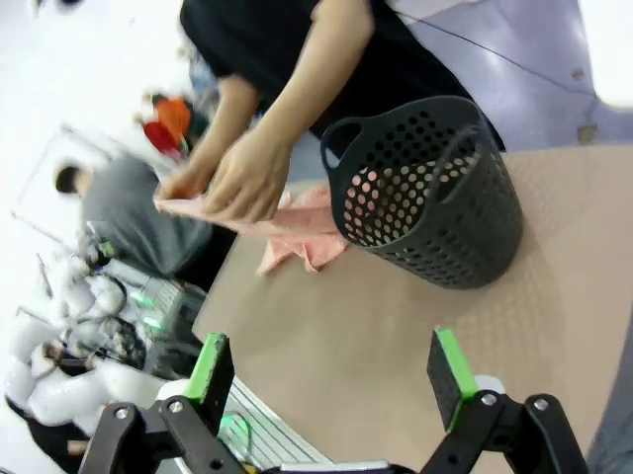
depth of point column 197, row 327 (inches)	46.9
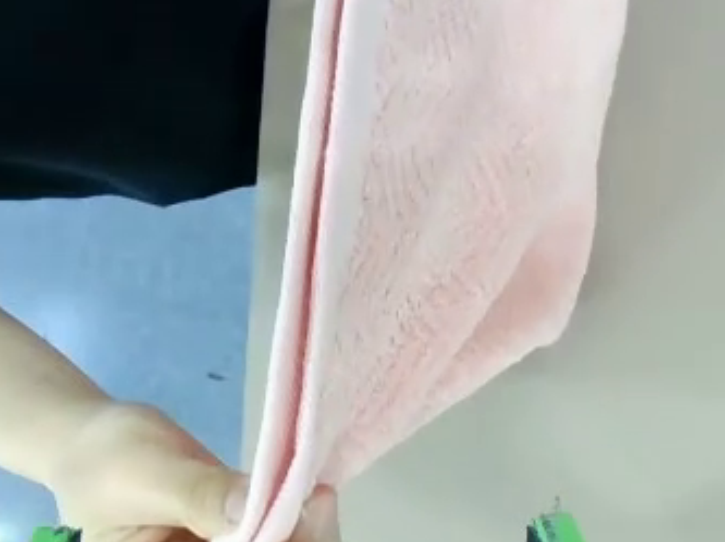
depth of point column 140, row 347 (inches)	77.4
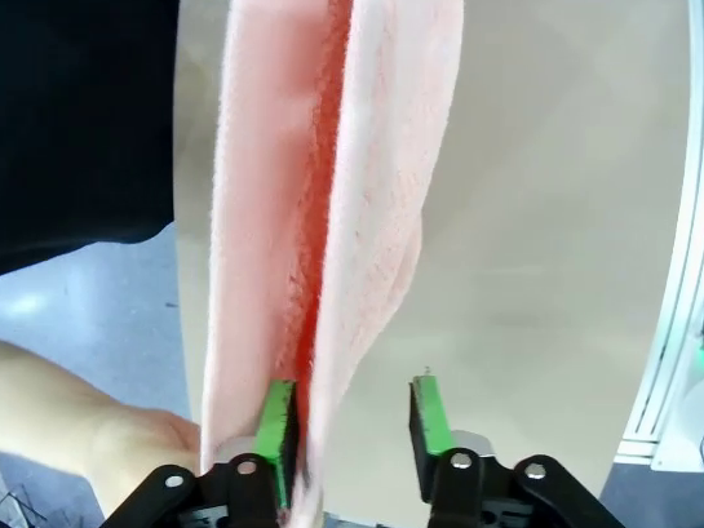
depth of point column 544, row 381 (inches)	19.8
